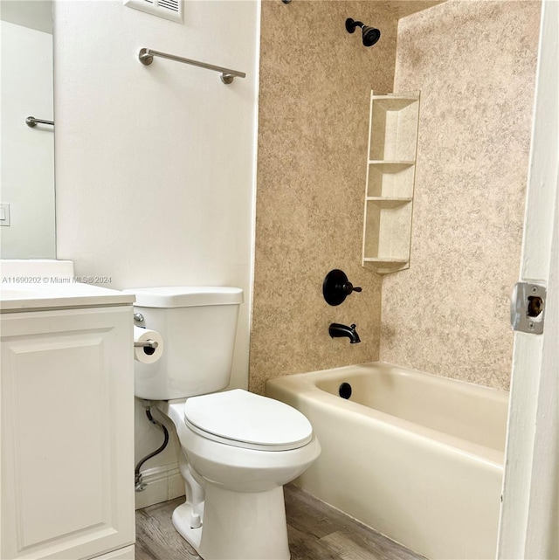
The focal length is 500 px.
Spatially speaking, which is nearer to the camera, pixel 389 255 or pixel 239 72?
pixel 239 72

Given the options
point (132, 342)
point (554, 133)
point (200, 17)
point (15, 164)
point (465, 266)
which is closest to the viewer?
point (554, 133)

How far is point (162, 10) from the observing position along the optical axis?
184 cm

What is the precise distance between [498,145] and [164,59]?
1.42m

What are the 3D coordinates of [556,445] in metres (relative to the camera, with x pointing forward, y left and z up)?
(0.55, -0.30, -0.18)

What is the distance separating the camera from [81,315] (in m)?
1.24

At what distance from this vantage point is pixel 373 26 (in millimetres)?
2469

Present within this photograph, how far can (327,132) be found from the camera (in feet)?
7.72

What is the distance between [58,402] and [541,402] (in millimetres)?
1059

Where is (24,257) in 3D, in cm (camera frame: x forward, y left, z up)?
(163, 83, 7)

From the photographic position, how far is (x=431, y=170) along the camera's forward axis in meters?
2.43

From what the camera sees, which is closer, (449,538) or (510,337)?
(449,538)

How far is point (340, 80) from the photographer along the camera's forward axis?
7.79 feet

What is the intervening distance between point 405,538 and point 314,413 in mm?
539

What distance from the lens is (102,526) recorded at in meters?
1.31

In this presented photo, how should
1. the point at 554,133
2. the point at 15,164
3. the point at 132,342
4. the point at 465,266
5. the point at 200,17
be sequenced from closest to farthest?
the point at 554,133 → the point at 132,342 → the point at 15,164 → the point at 200,17 → the point at 465,266

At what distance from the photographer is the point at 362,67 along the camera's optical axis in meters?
2.46

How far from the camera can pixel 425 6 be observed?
2398mm

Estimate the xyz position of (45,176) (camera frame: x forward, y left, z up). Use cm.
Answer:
(165, 77, 34)

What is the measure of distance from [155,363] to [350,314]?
114 cm

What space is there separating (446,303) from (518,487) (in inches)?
73.8

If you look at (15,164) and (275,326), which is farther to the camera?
(275,326)

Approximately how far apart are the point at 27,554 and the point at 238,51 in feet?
6.12
